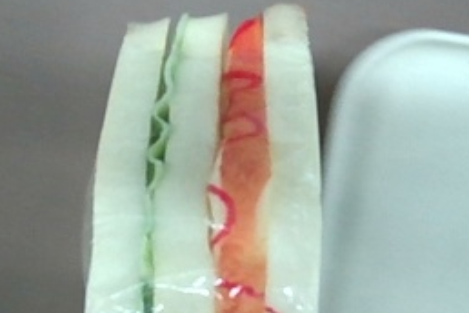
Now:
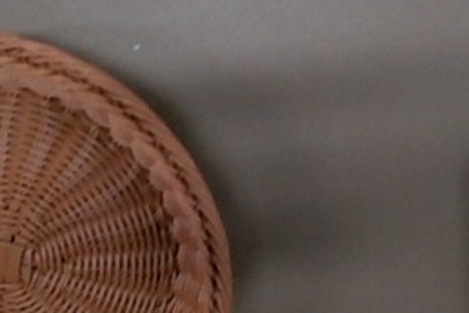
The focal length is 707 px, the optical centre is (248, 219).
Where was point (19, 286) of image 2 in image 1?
out of view
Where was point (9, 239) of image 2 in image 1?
out of view
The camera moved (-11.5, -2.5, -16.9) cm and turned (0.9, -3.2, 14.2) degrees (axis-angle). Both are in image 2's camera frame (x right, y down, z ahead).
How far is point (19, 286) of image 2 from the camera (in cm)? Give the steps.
Same point in image 1: out of view, so can't triangulate
Depth by eye ≈ 45.7 cm
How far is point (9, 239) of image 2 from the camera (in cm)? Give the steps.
Same point in image 1: out of view, so can't triangulate
Depth by eye ≈ 44.6 cm
